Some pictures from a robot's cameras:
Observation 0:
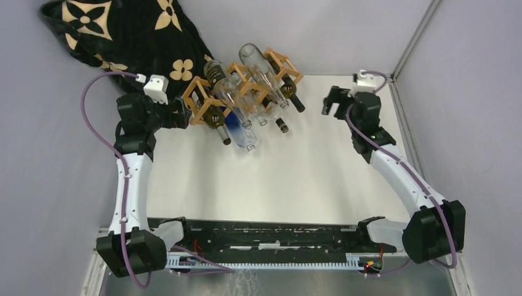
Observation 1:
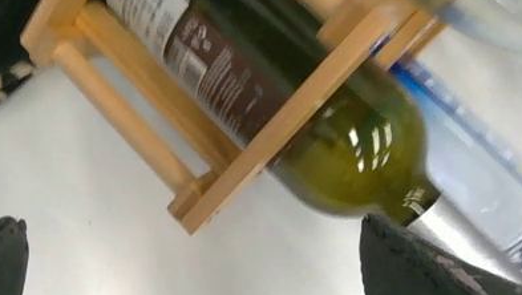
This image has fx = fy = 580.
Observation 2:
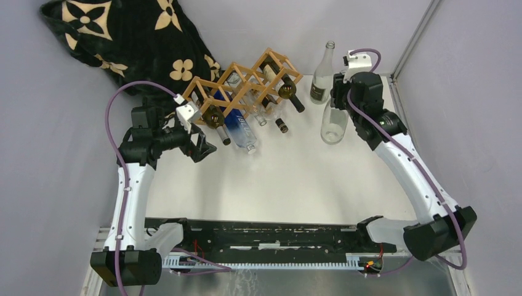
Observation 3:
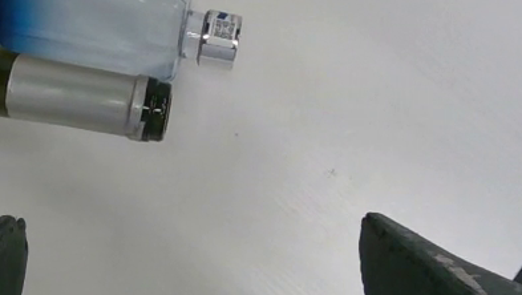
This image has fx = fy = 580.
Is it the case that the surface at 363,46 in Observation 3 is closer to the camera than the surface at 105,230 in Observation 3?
No
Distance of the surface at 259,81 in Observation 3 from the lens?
16.6 in
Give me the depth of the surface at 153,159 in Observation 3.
15.6 in
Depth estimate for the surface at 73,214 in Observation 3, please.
14.9 in
